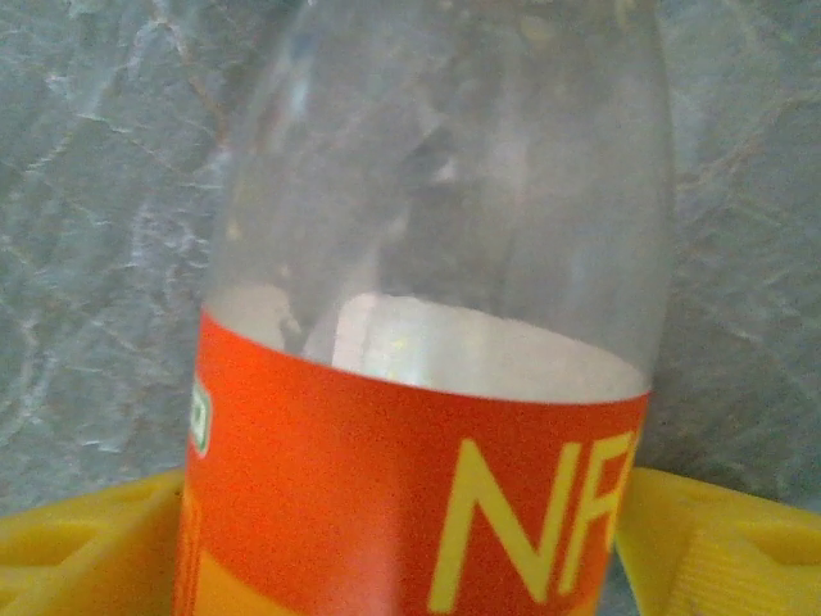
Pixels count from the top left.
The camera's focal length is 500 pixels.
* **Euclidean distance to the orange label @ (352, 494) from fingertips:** 4.3 cm
